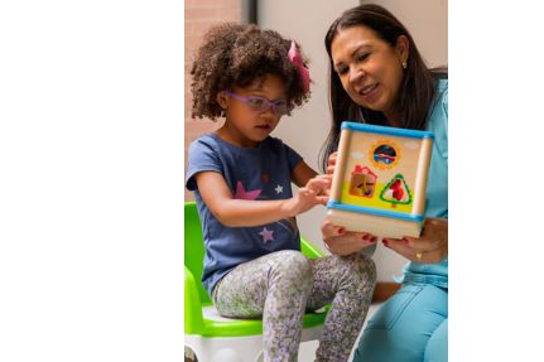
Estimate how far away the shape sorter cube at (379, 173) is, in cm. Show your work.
Edge pixels: (388, 126), (374, 236)
Actual span ≈ 17.2 cm
Span in the image = √((388 - 374)² + (236 - 126)²) = 111 px
Focal length ≈ 880 px
Distance = focal length · actual span / span in the image = 880 · 17.2 / 111 = 136.4 cm
